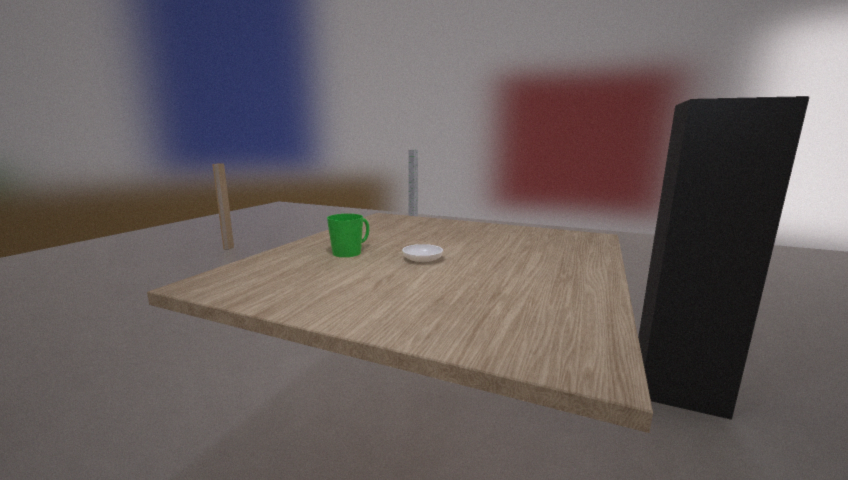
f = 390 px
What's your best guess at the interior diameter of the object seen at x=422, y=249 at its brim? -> Around 0.094 m.
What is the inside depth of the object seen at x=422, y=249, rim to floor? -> Around 0.023 m.
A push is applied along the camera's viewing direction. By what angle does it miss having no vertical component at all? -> Around 15°.
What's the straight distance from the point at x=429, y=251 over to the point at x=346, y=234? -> Around 0.214 m.
